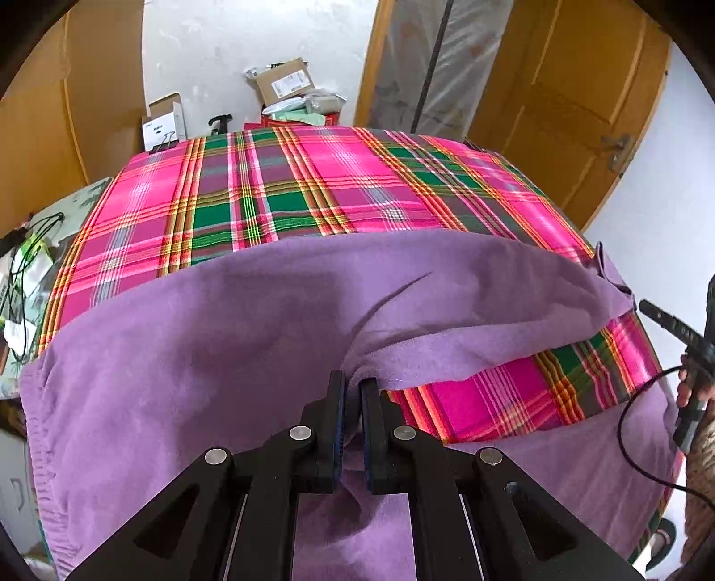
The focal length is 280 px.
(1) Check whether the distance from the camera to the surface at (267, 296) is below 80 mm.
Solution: No.
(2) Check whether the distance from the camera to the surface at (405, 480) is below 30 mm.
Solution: No.
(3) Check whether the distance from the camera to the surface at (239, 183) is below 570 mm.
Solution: Yes.
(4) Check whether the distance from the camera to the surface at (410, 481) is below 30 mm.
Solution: No.
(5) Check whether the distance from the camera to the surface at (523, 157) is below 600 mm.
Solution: No.
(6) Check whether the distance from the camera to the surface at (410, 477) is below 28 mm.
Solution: No.
